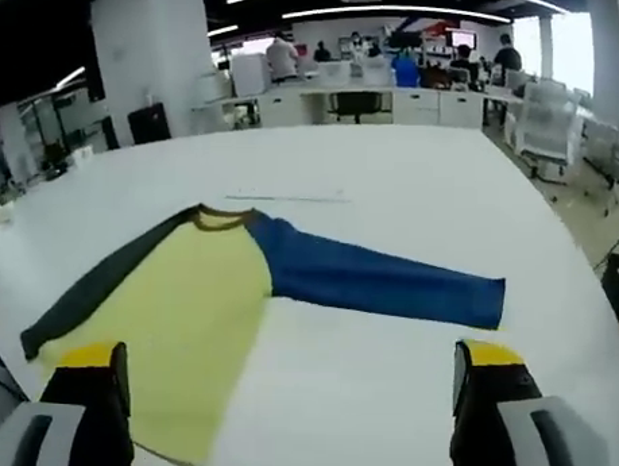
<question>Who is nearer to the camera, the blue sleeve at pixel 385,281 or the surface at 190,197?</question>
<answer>Checking the blue sleeve at pixel 385,281 against the surface at 190,197, the one with less depth is the blue sleeve at pixel 385,281.</answer>
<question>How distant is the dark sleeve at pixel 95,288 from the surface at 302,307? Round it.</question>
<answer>Measured point to point, the surface at 302,307 and the dark sleeve at pixel 95,288 are 0.36 m apart.</answer>
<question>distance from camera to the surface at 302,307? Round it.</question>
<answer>The surface at 302,307 has a depth from the camera of 0.34 m.</answer>
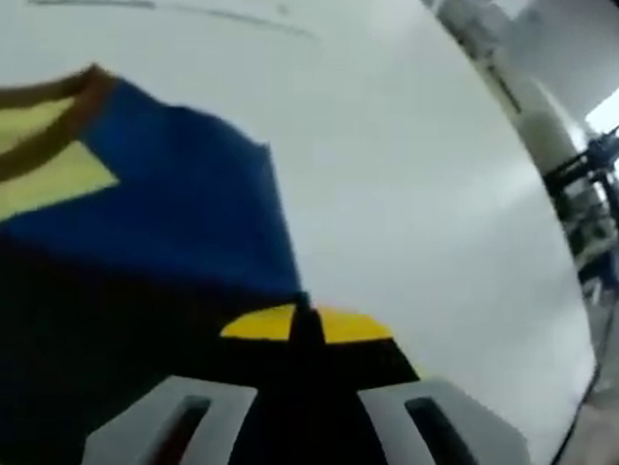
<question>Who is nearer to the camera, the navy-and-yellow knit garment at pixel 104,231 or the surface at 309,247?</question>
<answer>Checking the navy-and-yellow knit garment at pixel 104,231 against the surface at 309,247, the one with less depth is the navy-and-yellow knit garment at pixel 104,231.</answer>
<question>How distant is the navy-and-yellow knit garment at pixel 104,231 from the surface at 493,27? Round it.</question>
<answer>Measured point to point, the surface at 493,27 and the navy-and-yellow knit garment at pixel 104,231 are 3.64 m apart.</answer>
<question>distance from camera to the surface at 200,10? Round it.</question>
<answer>The surface at 200,10 has a depth from the camera of 0.20 m.</answer>
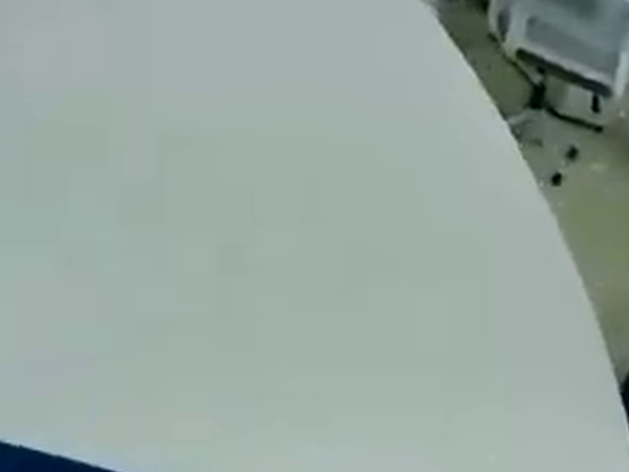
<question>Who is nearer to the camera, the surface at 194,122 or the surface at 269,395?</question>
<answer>Checking the surface at 194,122 against the surface at 269,395, the one with less depth is the surface at 269,395.</answer>
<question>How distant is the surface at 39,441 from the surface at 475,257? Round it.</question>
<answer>Measured point to point, the surface at 475,257 and the surface at 39,441 are 0.27 m apart.</answer>
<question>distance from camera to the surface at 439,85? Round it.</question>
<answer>The surface at 439,85 has a depth from the camera of 0.50 m.</answer>
